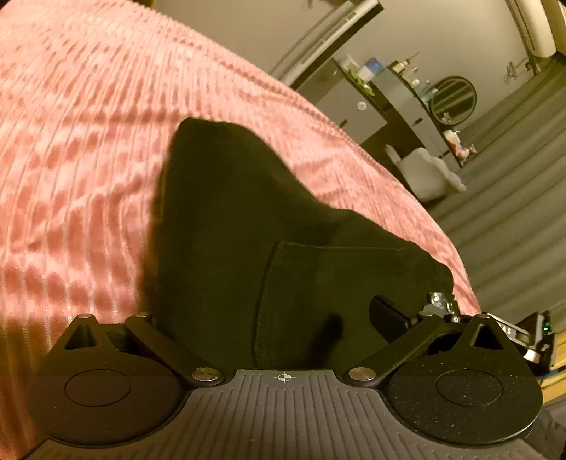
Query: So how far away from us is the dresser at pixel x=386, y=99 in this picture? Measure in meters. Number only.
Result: 1.270
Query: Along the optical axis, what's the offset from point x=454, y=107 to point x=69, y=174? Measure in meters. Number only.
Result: -1.380
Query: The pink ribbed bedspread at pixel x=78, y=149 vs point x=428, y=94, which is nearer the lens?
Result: pink ribbed bedspread at pixel x=78, y=149
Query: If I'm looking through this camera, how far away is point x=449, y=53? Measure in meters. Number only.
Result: 1.170
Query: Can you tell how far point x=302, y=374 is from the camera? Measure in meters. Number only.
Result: 0.063
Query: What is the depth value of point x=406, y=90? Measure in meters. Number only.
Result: 1.177
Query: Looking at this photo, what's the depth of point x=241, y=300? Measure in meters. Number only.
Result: 0.126
